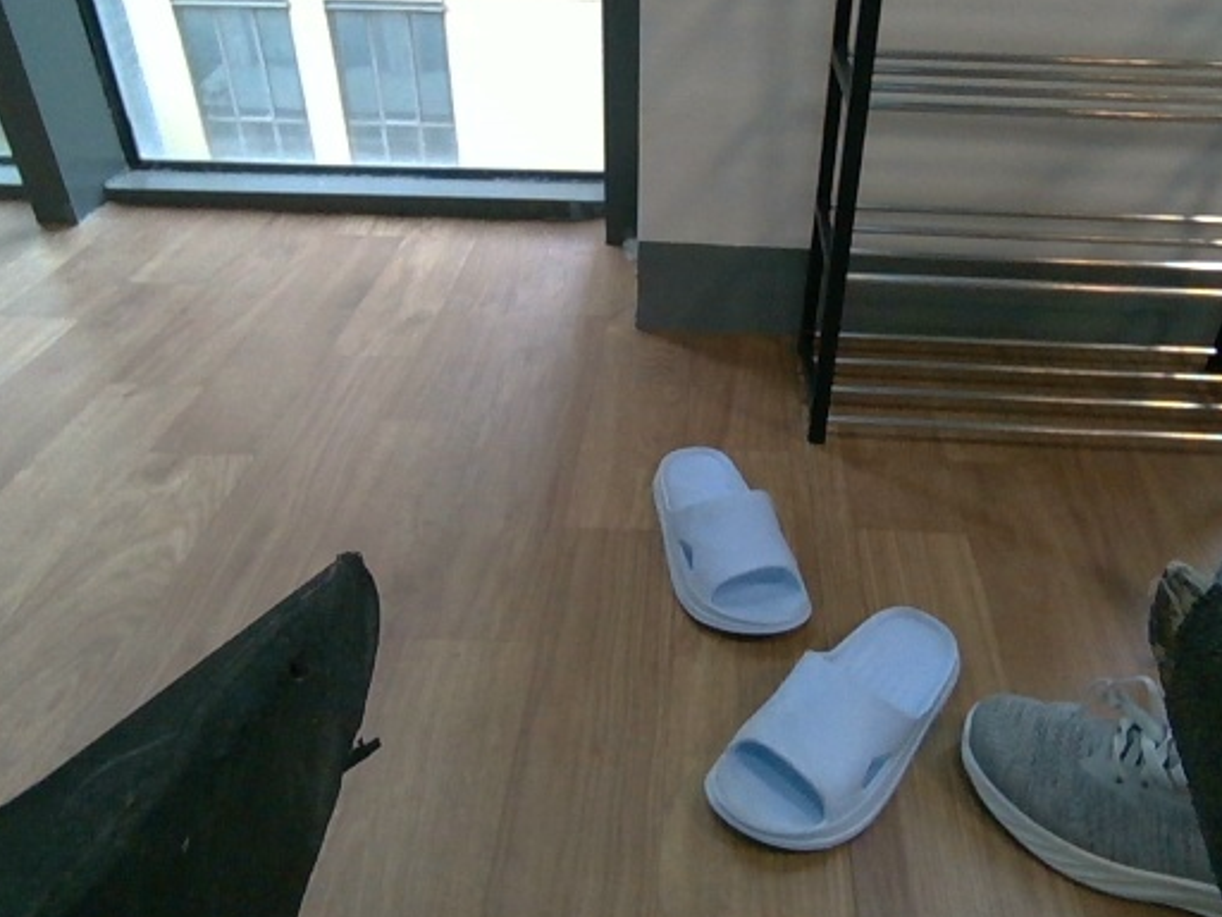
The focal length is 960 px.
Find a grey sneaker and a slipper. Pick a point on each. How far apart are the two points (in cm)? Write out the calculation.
Grey sneaker: at (1087, 786), depth ≈ 57.9 cm
Slipper: at (810, 770), depth ≈ 57.8 cm
Gap in the image plane ≈ 17.1 cm
Depth gap = 57.9 − 57.8 = 0.1 cm
Straight-line distance = √(gap in the image plane² + depth gap²) = √(17.1² + 0.1²) = 17.1 cm
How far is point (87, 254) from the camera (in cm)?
141.7
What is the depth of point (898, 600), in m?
0.77
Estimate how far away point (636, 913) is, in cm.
57.6
